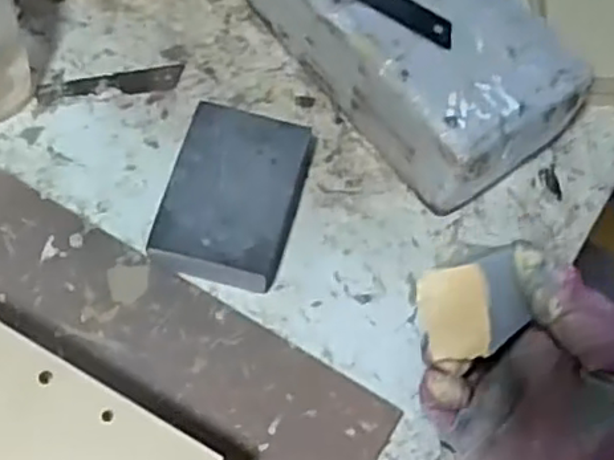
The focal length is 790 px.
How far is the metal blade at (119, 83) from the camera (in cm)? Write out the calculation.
Opposite edges: (37, 96), (181, 75)
Real span: about 9.2 cm
Span in the image = sqrt((181 - 37)^2 + (96 - 75)^2) = 146 px
Distance from the camera = focal length * real span / span in the image = 790 * 9.2 / 146 = 49.8 cm
